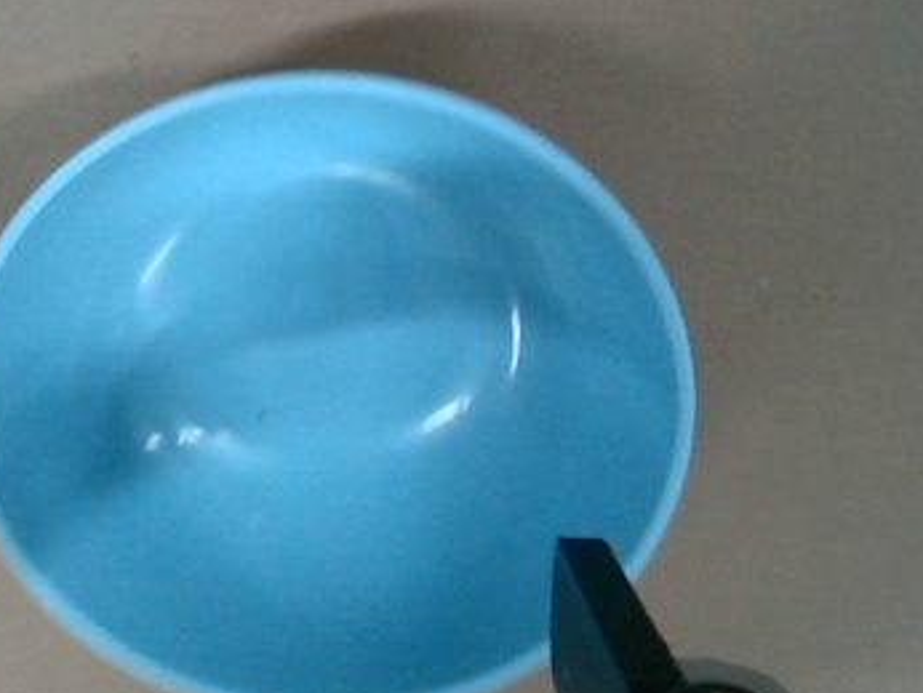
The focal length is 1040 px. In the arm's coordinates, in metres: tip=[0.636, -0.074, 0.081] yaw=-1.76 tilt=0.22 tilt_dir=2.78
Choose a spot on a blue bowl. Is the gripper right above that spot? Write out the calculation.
Blue bowl: pixel (318, 345)
Where the gripper would land: (277, 393)
Error right in the image ≈ 0.010 m
Error up in the image ≈ 0.012 m
Image right, in the arm's axes = (cos(yaw), sin(yaw)) = (cos(-1.76), sin(-1.76)) = (-0.188, -0.982)
Image up, in the arm's axes = (-sin(yaw), cos(yaw)) = (0.982, -0.188)
Move = error right × image right + error up × image up = 0.010 × (-0.188, -0.982) + 0.012 × (0.982, -0.188) = (0.010, -0.012) m
Goal = tip + move = (0.636, -0.074) + (0.010, -0.012) = (0.646, -0.086) m
Distance to move = √(0.010² + (-0.012)²) = 0.016 m
Lined up (within 0.02 m)? 0.016 < 0.02, so yes
